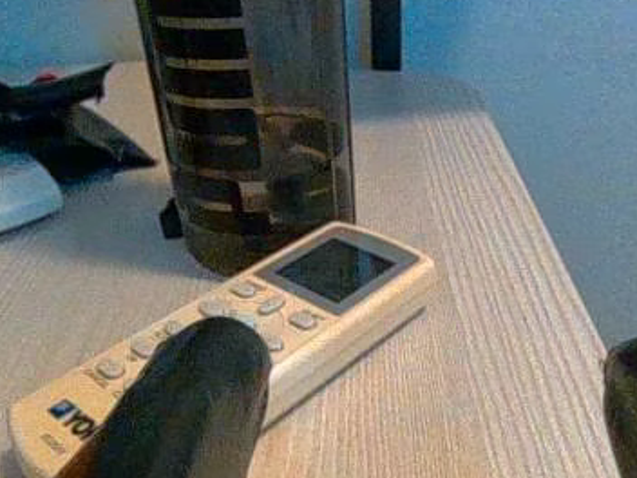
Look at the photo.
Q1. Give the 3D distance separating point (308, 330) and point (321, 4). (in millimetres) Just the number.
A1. 114

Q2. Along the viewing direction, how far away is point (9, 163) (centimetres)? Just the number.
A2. 37

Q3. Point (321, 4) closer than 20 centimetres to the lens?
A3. No.

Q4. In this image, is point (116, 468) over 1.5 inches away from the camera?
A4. Yes.

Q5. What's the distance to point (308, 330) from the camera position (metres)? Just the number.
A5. 0.23

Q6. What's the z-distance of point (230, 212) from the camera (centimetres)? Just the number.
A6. 29

